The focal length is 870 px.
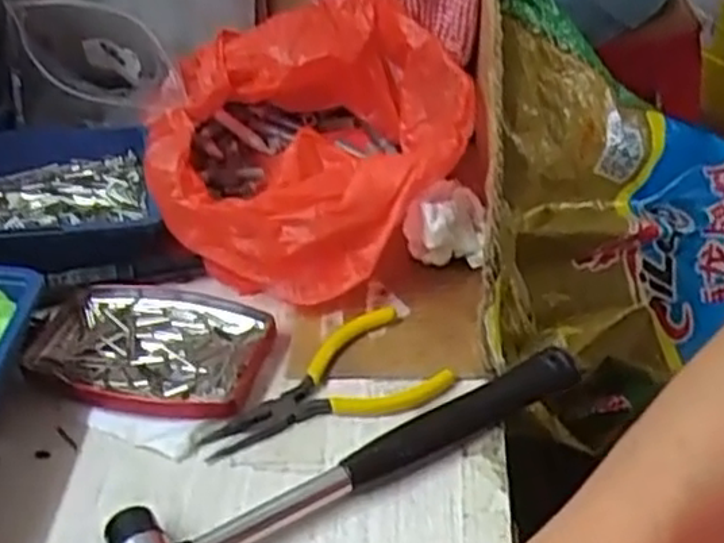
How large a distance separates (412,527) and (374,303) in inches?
5.88

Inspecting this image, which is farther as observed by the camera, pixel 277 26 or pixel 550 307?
pixel 550 307

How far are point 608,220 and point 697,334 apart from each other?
144 millimetres

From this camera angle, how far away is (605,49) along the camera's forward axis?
1.19m

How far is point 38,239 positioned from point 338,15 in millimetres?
239

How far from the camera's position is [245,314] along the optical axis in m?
0.48

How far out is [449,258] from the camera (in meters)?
0.51

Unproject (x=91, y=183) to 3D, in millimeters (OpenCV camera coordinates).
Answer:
(-175, -57, 560)

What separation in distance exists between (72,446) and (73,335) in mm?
78

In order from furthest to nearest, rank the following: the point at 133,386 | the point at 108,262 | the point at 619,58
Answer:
the point at 619,58
the point at 108,262
the point at 133,386

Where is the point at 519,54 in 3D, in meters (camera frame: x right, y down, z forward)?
(0.136, -0.187, 0.749)

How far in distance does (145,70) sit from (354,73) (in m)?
0.17

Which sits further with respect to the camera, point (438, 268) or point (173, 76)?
point (173, 76)

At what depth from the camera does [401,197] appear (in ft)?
1.56

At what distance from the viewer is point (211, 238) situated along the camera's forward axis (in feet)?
1.57

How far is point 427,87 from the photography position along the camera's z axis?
0.56m

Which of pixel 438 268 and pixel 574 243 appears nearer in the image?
pixel 438 268

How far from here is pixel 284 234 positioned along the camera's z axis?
1.522ft

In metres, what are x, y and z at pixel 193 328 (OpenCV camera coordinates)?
(-0.094, 0.032, 0.485)

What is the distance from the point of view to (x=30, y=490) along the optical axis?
40.7cm

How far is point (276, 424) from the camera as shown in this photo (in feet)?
1.39

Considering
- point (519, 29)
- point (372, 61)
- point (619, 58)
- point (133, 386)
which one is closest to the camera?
point (133, 386)

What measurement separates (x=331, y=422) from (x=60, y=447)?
0.438 feet
